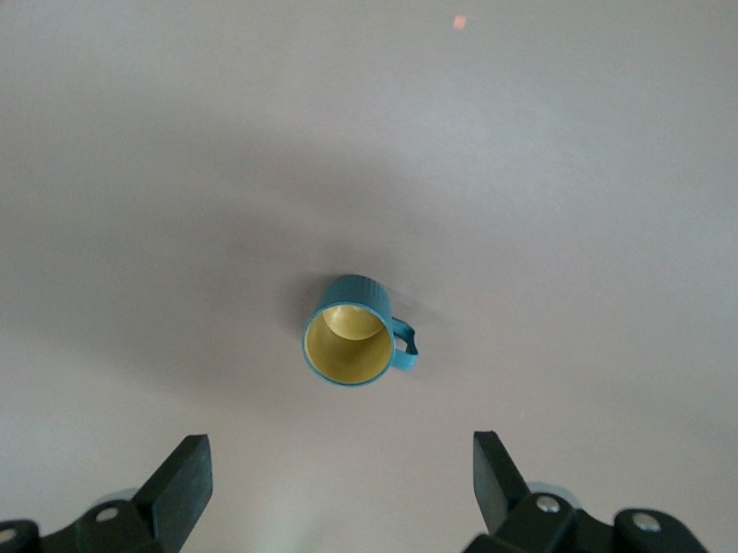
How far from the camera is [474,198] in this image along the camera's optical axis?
441mm

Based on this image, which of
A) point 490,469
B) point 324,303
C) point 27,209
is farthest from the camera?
point 27,209

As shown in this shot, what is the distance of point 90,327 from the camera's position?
50.4cm

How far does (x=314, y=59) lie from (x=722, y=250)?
44.2 cm

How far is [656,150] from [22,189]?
0.637 metres

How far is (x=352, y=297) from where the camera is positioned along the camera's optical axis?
1.303 ft

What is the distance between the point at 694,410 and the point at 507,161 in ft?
1.156

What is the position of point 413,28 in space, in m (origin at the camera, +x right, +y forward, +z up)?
(0.037, 0.401, 0.226)

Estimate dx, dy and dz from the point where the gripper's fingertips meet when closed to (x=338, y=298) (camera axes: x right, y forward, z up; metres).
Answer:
(-0.019, 0.231, 0.042)

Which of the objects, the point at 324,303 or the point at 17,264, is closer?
the point at 324,303

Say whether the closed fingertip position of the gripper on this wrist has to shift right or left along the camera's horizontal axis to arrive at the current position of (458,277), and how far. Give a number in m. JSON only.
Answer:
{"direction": "right", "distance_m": 0.101}

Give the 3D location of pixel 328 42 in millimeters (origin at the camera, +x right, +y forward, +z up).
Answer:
(-40, 408, 217)

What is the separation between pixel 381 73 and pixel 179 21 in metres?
0.193

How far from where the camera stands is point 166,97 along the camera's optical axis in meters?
0.429

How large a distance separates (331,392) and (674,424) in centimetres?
38.9

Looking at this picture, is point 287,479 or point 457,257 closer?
point 457,257

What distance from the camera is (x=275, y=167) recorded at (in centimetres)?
44.3

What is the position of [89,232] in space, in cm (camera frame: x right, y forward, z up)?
(-30.1, 47.2, 4.9)

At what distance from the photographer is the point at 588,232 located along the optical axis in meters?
0.444

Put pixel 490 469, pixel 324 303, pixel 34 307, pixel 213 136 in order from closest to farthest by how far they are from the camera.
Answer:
pixel 490 469 < pixel 324 303 < pixel 213 136 < pixel 34 307

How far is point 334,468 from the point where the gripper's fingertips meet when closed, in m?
0.415

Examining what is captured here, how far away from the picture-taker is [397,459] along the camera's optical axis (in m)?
0.532

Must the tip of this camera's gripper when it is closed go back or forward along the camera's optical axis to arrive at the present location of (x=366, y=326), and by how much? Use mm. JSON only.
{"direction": "forward", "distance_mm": 310}

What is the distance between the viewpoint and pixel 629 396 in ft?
1.614

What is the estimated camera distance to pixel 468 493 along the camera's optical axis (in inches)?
21.26

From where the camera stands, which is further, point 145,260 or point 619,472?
point 619,472

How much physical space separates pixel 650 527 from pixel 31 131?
0.570 meters
